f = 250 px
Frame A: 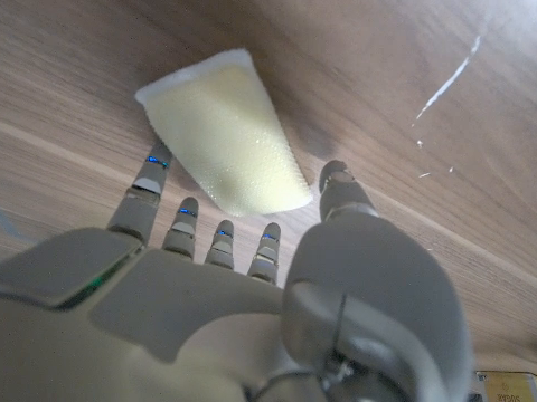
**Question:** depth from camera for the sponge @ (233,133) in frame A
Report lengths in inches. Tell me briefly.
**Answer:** The sponge @ (233,133) in frame A lies at roughly 5.6 inches from the camera.

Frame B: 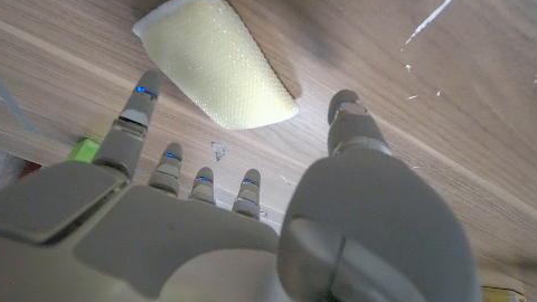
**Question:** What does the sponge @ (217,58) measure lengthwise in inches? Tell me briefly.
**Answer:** The estimated length of the sponge @ (217,58) is 3.9 inches.

